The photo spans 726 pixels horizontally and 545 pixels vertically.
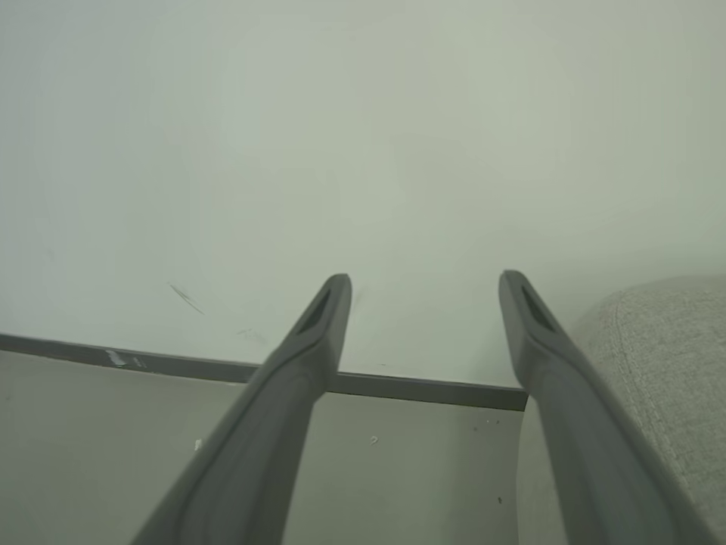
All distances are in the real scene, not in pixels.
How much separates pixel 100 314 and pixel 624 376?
69.0cm

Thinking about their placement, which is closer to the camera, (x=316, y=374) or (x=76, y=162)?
(x=316, y=374)

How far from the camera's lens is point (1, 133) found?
454 millimetres

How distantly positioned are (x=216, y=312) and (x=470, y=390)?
36.4 cm

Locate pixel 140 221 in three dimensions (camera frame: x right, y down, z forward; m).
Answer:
(-0.264, -0.061, 0.477)

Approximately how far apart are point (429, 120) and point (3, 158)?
0.513 meters

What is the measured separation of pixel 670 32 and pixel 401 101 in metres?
0.197

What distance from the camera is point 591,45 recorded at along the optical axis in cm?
24.8

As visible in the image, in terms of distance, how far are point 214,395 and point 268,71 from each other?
0.480m

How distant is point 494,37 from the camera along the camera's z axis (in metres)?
0.264

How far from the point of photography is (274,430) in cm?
7.1

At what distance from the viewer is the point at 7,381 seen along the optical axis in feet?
2.268

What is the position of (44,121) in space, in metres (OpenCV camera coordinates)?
(-0.339, -0.162, 0.426)

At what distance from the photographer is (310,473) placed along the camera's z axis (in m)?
0.483

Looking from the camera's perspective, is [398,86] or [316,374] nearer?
[316,374]

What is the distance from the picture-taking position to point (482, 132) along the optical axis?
1.001 feet

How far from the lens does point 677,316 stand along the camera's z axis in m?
0.181

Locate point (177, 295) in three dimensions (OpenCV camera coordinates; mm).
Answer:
(-250, 31, 542)

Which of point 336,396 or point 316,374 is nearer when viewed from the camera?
point 316,374

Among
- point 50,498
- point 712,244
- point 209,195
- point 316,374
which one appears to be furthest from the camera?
point 50,498

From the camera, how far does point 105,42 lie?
13.97 inches

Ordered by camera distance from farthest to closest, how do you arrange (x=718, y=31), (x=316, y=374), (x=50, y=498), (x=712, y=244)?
(x=50, y=498) > (x=712, y=244) > (x=718, y=31) > (x=316, y=374)

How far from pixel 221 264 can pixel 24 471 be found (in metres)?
0.408
